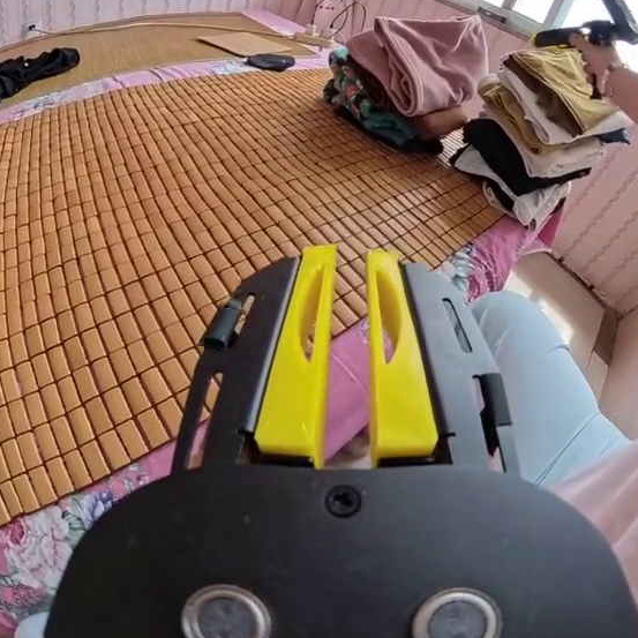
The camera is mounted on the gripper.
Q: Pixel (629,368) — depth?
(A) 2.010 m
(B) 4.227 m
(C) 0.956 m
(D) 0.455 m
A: (C) 0.956 m
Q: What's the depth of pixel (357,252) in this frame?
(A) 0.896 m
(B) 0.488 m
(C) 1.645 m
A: (B) 0.488 m
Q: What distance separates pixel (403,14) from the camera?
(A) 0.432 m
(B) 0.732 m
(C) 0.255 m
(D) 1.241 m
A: (D) 1.241 m
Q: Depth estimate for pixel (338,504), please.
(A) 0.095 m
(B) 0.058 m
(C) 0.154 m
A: (B) 0.058 m
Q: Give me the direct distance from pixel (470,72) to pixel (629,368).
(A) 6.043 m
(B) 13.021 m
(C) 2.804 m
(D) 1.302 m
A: (D) 1.302 m
